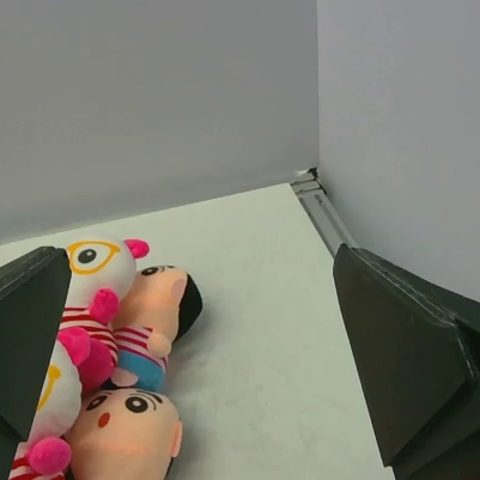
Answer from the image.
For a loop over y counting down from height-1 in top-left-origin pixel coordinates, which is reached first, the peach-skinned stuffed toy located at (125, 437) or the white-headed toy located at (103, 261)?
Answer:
The peach-skinned stuffed toy.
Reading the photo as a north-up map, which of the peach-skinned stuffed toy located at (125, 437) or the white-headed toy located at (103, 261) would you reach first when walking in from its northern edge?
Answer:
The white-headed toy.
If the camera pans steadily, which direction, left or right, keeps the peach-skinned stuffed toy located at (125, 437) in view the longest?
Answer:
Left.
